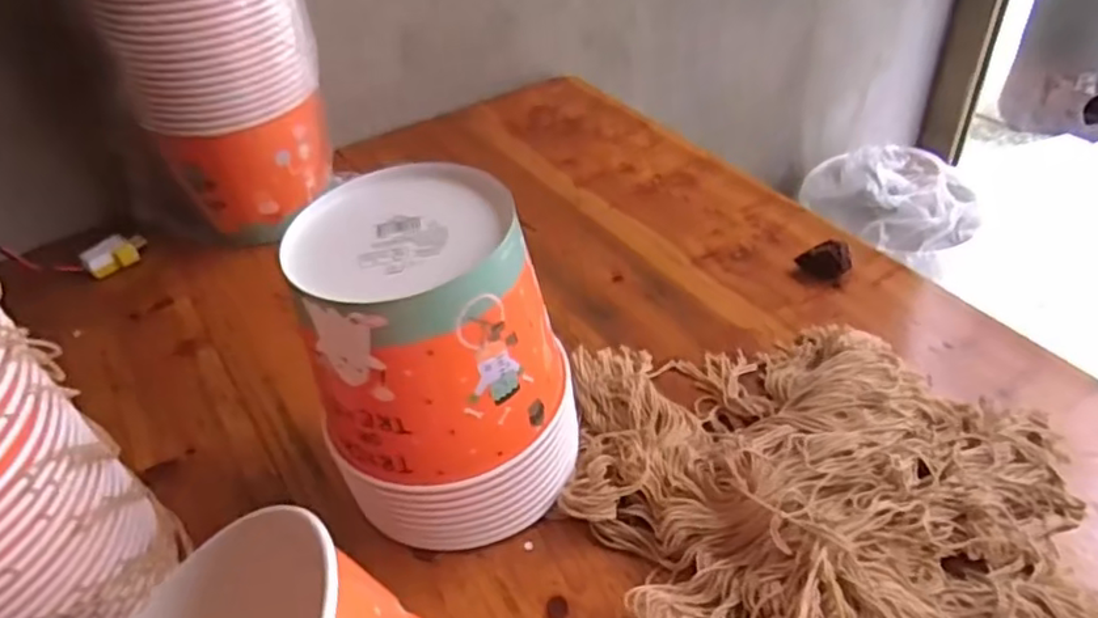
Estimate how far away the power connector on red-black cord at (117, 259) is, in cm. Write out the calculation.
Endpoints: (83, 268), (144, 239)
Actual span ≈ 6.8 cm
Apparent span = √((144 - 83)² + (268 - 239)²) = 68 px
Focal length ≈ 750 px
Depth = focal length · actual span / apparent span = 750 · 6.8 / 68 = 75.0 cm
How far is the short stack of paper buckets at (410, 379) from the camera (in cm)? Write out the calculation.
Endpoints: (386, 167), (483, 546)
Actual span ≈ 24.7 cm
Apparent span = √((483 - 386)² + (546 - 167)²) = 391 px
Depth = focal length · actual span / apparent span = 750 · 24.7 / 391 = 47.4 cm
